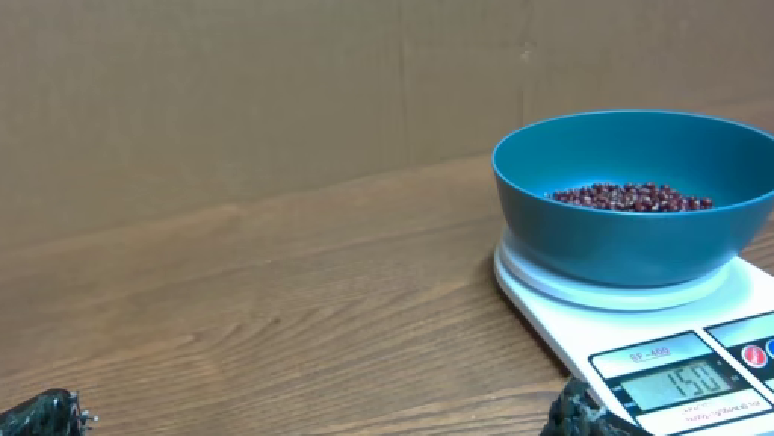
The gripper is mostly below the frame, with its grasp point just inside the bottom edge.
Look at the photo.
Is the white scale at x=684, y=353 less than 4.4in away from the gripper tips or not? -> No
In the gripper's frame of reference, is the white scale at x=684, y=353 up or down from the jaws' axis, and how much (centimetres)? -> down 10.5
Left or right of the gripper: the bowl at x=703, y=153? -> right
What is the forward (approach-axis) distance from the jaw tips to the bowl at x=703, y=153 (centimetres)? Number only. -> 26.9
